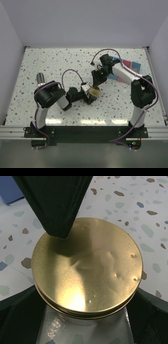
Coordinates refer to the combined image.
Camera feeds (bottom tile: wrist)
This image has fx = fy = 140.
Is it the point at 109,339 or the lid at 87,270 that's closer to the camera?
Answer: The lid at 87,270.
Is it the point at 111,266 or the point at 110,203 that's closer to the camera?
Answer: The point at 111,266.
Is it the point at 29,285 or the point at 31,295 that's closer to the camera?
Answer: The point at 31,295.
Is it the point at 65,243 or the point at 91,309 that's closer to the camera?
Answer: The point at 91,309.
Could you work out the distance between the lid at 87,270 and the point at 91,309? Round it. Say it as you would aloud.
Answer: One inch.
